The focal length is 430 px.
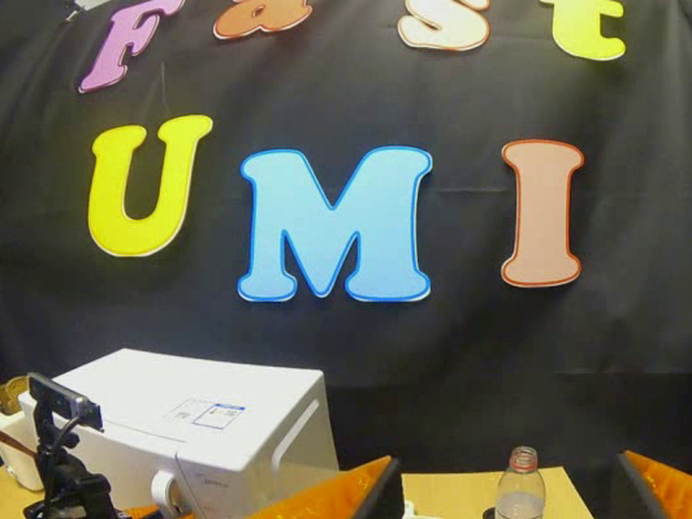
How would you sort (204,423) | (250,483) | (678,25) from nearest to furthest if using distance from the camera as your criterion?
(250,483)
(204,423)
(678,25)

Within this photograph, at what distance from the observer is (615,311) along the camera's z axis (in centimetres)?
63.6

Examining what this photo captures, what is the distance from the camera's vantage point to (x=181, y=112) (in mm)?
791

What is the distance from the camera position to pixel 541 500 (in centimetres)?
37.2

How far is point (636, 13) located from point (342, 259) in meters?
0.918

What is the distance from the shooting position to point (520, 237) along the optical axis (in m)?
0.677

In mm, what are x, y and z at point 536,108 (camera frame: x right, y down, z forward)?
(334, -335, 679)

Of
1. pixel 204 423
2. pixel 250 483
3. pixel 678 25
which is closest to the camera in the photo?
pixel 250 483

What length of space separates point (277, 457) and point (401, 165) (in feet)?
1.818

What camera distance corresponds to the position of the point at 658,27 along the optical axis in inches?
24.21

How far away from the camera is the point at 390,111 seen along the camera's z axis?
72.5 centimetres

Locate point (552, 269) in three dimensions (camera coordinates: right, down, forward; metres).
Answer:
(0.360, 0.019, 0.664)

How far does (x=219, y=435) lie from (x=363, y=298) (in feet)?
1.278

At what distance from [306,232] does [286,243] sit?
0.148 ft

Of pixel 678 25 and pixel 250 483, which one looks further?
pixel 678 25

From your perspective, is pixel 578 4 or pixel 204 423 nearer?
pixel 204 423

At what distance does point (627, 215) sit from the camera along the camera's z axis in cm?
63.4

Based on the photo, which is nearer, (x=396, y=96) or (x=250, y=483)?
(x=250, y=483)

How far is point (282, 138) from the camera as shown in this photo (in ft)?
2.473

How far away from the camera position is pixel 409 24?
731mm

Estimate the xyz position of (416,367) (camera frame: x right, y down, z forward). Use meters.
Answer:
(0.119, 0.216, 0.706)

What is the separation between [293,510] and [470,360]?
646 millimetres

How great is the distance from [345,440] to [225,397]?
0.318 m
